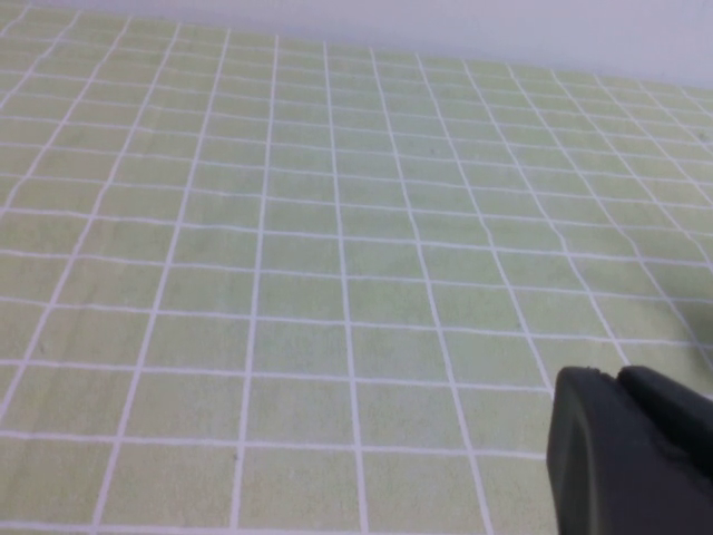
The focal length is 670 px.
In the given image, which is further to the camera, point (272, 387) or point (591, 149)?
point (591, 149)

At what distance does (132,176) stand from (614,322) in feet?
1.021

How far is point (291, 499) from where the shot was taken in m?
0.265

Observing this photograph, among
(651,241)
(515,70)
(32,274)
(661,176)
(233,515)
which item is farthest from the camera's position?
(515,70)

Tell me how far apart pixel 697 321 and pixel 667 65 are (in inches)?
19.84

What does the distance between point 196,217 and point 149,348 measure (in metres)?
0.116

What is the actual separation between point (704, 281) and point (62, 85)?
0.485 m

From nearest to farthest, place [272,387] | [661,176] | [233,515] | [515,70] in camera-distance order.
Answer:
1. [233,515]
2. [272,387]
3. [661,176]
4. [515,70]

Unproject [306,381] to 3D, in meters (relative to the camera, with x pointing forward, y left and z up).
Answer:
(0.316, 0.021, -0.050)

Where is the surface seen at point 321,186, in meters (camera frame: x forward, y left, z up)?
(0.465, 0.022, 0.062)

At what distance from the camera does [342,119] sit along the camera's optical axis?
0.558m

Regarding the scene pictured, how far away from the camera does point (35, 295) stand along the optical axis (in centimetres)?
33.6

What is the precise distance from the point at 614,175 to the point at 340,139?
225mm

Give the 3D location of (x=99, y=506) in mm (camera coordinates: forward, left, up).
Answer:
(250, 93, -85)

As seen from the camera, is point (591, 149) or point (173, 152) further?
point (591, 149)

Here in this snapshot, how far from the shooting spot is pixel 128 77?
56.1 cm

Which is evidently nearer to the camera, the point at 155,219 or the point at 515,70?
the point at 155,219

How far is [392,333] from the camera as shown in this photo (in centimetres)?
35.3

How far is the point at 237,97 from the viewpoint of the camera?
1.847ft

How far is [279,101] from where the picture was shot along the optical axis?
56.7 centimetres

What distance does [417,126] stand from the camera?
0.570 metres

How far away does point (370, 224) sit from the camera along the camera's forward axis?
0.436 metres

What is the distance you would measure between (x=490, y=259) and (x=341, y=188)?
115 mm
